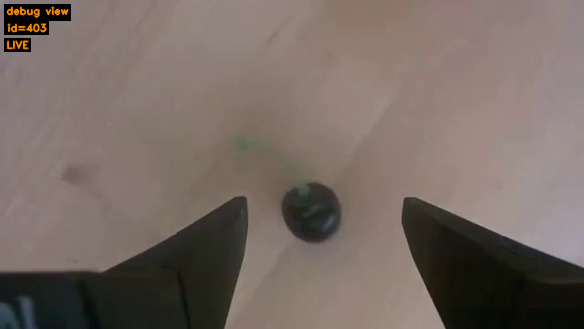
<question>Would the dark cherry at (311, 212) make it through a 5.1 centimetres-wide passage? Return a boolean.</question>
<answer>True</answer>
